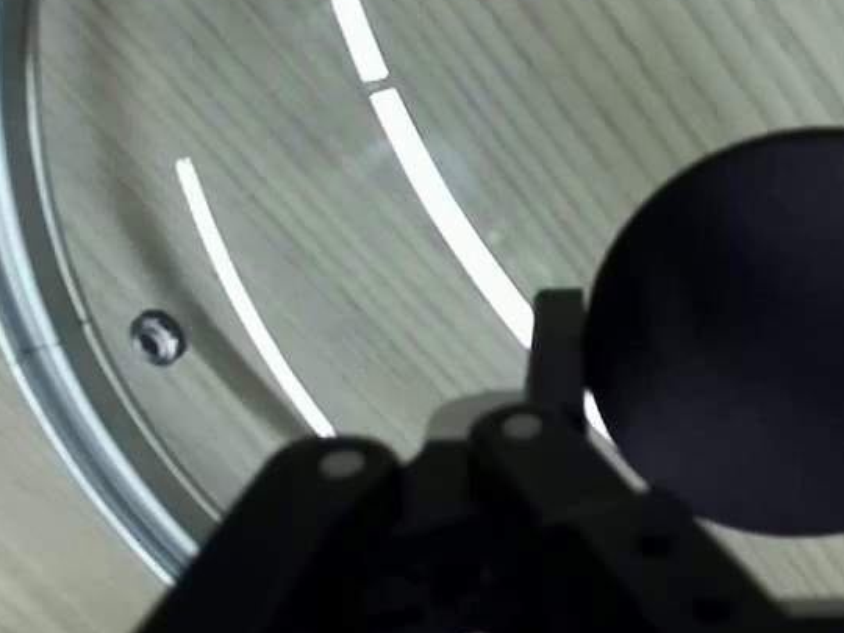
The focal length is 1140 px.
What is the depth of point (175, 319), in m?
0.24
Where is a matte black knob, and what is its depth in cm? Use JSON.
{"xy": [813, 299], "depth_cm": 14.4}
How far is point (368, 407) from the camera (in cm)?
25.5
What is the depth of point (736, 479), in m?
0.15
